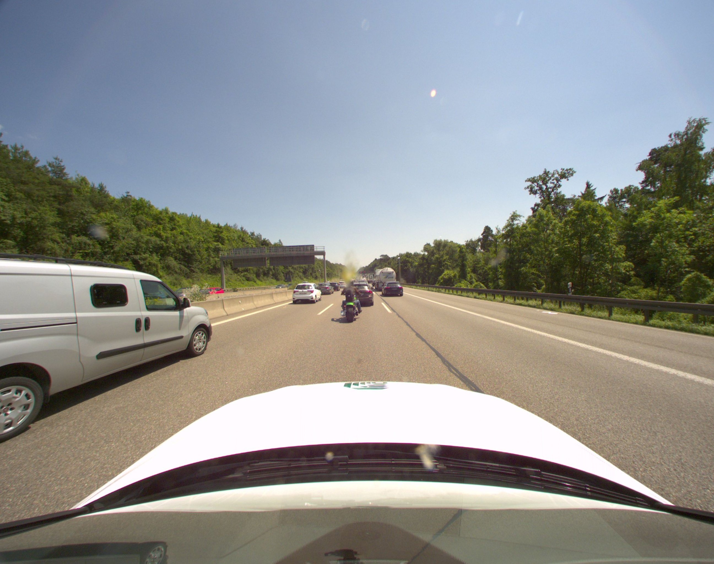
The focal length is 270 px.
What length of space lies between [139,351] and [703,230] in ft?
115

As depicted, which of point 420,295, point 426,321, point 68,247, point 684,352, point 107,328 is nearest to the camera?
point 107,328

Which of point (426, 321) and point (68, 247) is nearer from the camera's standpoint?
point (426, 321)

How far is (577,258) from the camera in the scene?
25.5 metres

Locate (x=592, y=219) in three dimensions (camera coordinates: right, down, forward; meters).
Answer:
(19.73, -5.19, 22.90)

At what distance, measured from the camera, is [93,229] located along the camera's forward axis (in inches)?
1464

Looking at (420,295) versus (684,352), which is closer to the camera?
(684,352)

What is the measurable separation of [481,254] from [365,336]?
72.7 meters

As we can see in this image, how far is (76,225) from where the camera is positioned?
35.7m

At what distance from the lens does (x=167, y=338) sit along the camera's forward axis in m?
4.73

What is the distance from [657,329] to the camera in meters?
7.73

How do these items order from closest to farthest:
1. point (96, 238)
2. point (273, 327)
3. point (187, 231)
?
point (273, 327), point (96, 238), point (187, 231)

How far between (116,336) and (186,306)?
4.79 ft

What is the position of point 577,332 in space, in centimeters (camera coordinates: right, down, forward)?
(602, 144, 746)

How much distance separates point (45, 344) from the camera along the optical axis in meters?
2.99

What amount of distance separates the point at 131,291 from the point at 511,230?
39.6 m

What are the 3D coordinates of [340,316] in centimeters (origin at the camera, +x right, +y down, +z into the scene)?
(-95, 157, 1182)

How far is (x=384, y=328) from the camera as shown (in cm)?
861

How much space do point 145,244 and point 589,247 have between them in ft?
191

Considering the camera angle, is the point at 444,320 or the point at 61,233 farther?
the point at 61,233

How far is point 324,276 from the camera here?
54549 millimetres

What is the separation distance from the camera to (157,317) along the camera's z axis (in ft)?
15.3

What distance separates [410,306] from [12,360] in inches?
582
